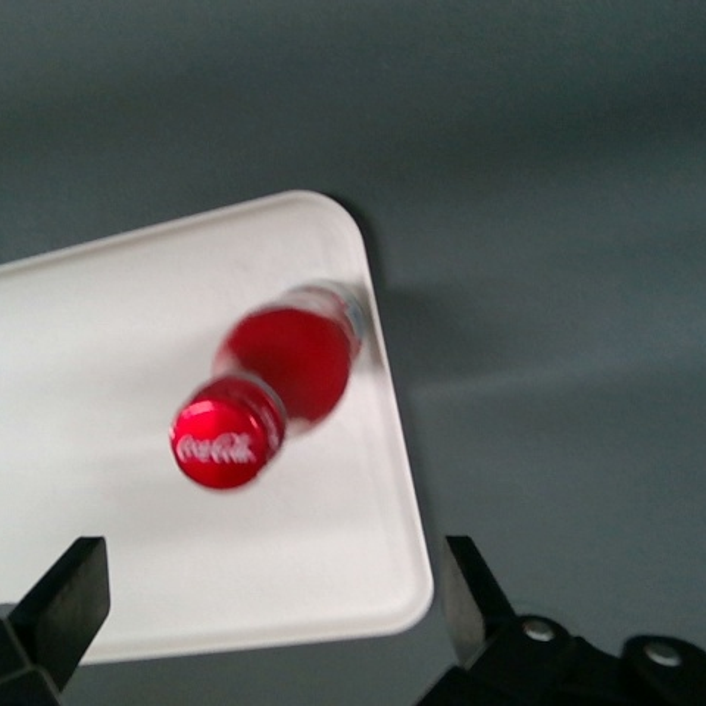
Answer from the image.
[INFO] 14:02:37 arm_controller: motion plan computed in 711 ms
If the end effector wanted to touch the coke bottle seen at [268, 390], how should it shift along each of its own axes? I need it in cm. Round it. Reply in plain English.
Approximately 0 centimetres to the left, 4 centimetres up and 1 centimetre forward.

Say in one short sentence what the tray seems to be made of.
The tray seems to be made of plastic.

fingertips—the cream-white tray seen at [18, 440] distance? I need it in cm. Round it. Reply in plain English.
Close to 26 centimetres.

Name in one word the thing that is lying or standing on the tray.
Bottle

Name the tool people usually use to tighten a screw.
A screwdriver

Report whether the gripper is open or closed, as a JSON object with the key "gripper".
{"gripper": "open"}

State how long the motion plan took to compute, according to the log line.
711 ms

